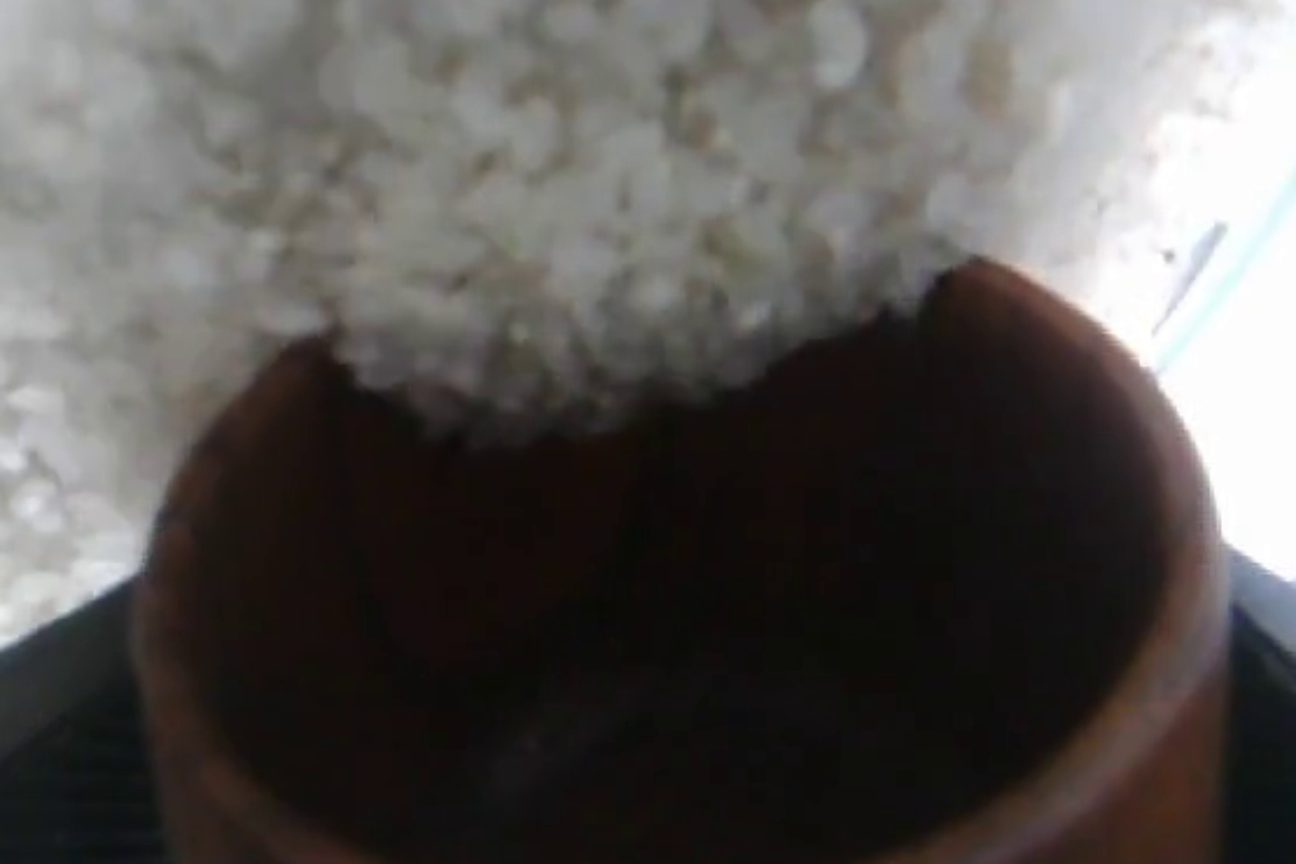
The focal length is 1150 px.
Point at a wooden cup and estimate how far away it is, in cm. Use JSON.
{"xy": [860, 629], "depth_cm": 12.2}
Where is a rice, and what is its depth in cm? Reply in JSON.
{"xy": [575, 92], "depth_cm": 8.7}
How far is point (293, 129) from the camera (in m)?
0.083
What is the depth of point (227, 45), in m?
0.077
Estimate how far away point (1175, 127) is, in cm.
11.1
